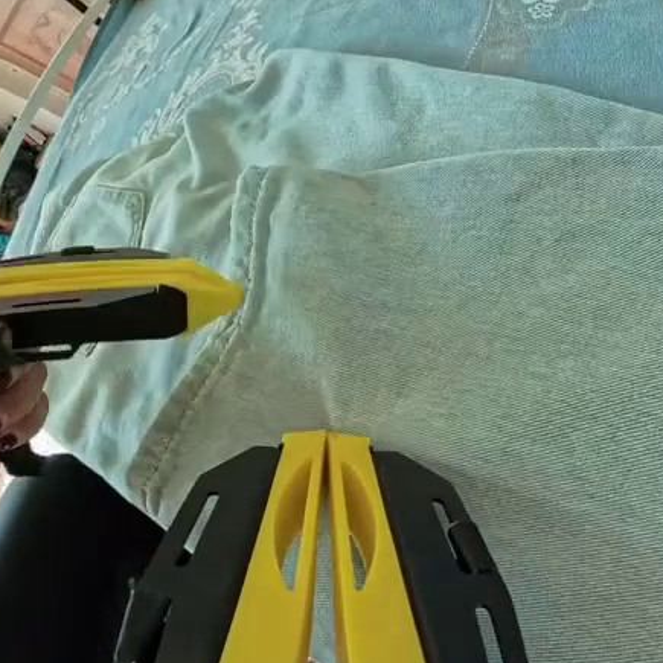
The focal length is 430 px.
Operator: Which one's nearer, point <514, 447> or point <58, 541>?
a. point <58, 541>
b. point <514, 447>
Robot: b
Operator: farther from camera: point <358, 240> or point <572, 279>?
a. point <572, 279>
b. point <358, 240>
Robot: b
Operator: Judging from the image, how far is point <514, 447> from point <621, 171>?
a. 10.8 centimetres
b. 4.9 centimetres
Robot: a
